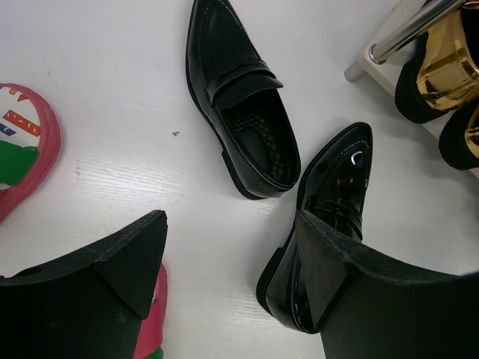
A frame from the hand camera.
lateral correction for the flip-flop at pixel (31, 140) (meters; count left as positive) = +0.234
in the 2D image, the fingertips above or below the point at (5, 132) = below
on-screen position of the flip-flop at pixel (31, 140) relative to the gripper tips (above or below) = above
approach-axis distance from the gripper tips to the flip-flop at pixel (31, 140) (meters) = 0.166
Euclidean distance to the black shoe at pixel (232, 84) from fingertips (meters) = 0.236
